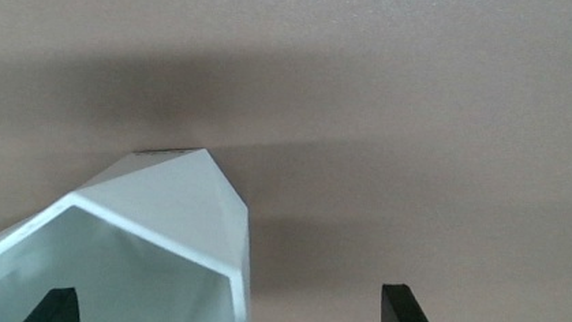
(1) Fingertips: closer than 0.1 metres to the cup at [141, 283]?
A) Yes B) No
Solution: A) Yes
